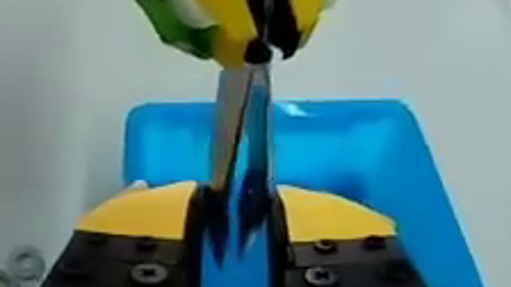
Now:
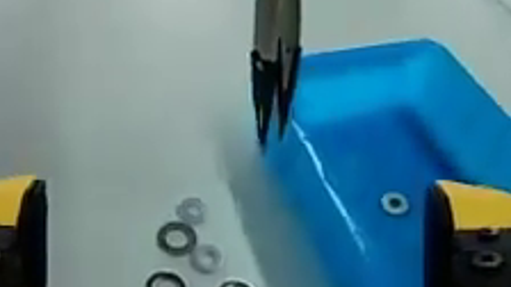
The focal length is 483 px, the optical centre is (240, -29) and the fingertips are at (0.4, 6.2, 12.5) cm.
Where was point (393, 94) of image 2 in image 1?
[341, 162]
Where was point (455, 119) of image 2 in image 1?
[409, 216]
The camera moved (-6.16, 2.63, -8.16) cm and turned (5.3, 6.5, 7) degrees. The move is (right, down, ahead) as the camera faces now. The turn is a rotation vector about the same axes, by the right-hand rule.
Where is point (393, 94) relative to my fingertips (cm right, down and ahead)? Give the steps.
Same point in image 1: (341, 162)
Lens distortion: large, but it has little effect on this depth
Corrected for the turn = (341, 162) rotated by (-5.3, -6.5, -7) degrees = (313, 200)
Disparity in y = 200 - 94 = 106 px
Pixels from centre = 200 - (-29) = 229 px
Depth = (focal length × move down - pixels from centre × move ahead) / disparity = (483 × 2.63 - 229 × (-8.16)) / 106 = (1270.29 - (-1868.64)) / 106 = 3138.93 / 106 = 29.6 cm
Right of the camera ≈ 10.0 cm
Down from the camera ≈ 8.0 cm
Offset = (right, down, depth) - fingertips = (10.0, 8.0, 29.6) - (0.4, 6.2, 12.5) = (9.6, 1.8, 17.1) cm
Between the fingers? no
